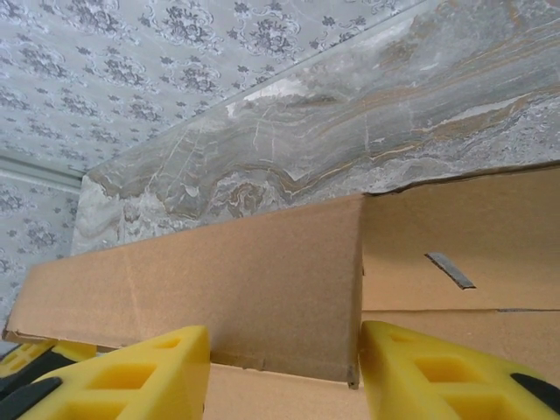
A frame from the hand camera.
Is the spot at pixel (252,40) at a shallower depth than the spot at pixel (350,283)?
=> no
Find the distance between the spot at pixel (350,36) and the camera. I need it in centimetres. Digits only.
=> 33.8
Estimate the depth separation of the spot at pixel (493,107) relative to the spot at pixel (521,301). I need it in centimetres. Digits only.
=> 4.9
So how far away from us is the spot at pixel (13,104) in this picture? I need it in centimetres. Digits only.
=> 46.5
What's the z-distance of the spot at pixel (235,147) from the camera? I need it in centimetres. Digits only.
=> 40.4
